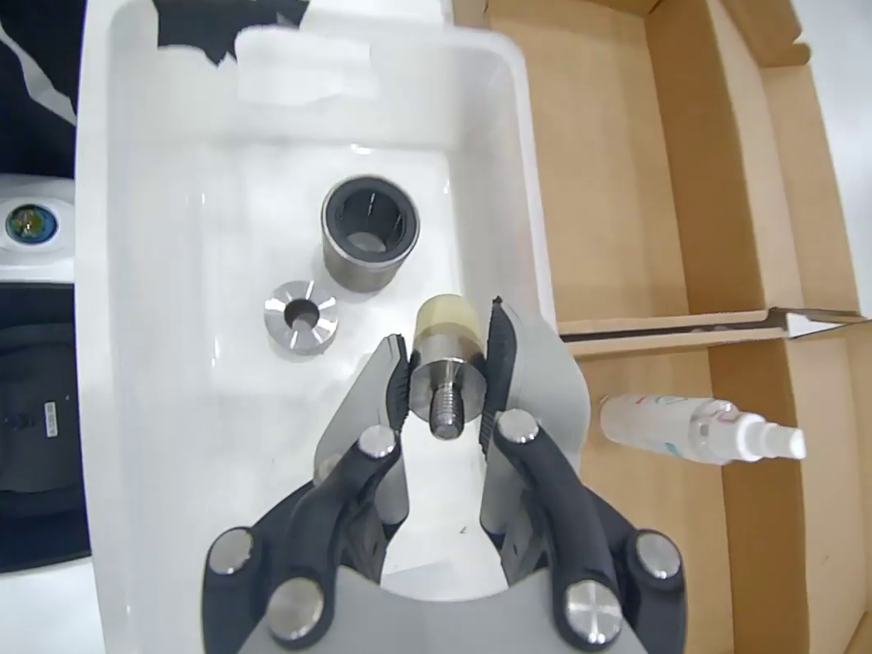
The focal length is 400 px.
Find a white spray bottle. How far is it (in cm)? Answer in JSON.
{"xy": [689, 429], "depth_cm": 23.2}
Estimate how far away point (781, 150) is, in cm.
43.1
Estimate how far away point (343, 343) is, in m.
0.265
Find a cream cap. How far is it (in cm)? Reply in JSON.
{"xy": [442, 363], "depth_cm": 11.3}
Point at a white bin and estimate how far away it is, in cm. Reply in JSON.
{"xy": [166, 379], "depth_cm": 22.4}
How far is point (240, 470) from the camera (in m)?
0.238
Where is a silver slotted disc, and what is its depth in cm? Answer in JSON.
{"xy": [302, 317], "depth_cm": 22.0}
